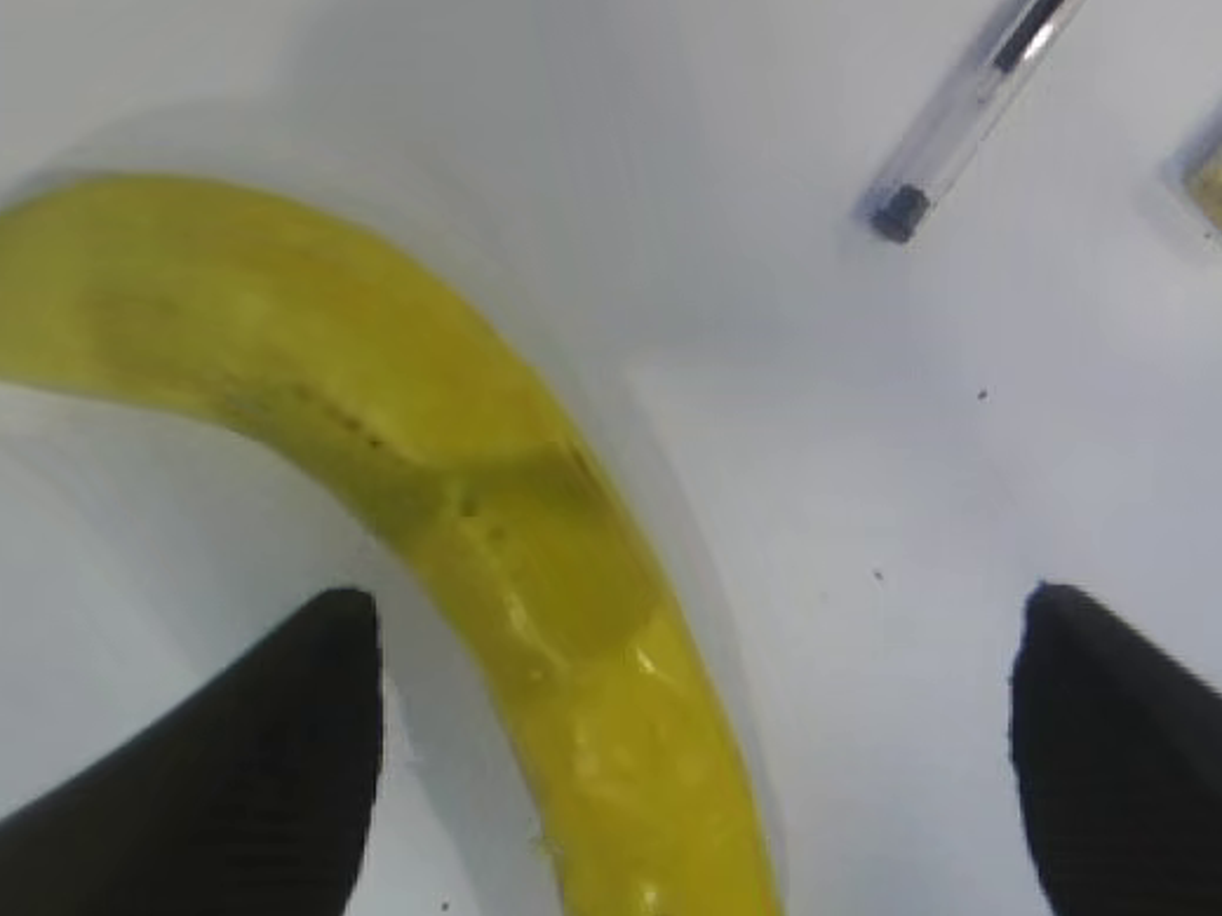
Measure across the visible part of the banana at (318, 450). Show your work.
True size: about 14.0 cm
Endpoints: (35, 200), (763, 845)
Size in pixels = sqrt((763 - 35)^2 + (845 - 200)^2) = 973 px
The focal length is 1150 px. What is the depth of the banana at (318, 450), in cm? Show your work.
Distance from the camera = focal length * true size / size in pixels = 1150 * 14.0 / 973 = 16.5 cm
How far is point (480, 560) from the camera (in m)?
0.162
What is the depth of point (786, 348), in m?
0.213
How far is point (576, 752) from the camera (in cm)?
16.6
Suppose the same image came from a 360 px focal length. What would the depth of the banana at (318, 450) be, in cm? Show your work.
Distance from the camera = focal length * true size / size in pixels = 360 * 14.0 / 973 = 5.2 cm
